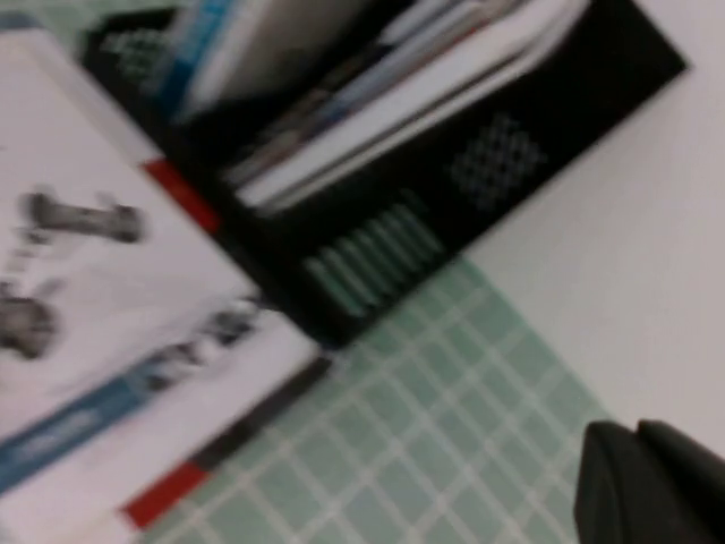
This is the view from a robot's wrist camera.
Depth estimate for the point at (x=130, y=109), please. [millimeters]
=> 399
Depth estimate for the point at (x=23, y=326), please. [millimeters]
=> 311
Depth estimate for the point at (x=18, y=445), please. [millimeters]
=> 288
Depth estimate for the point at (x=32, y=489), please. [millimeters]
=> 284
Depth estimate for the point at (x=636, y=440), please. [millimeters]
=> 104
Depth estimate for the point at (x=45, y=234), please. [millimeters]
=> 337
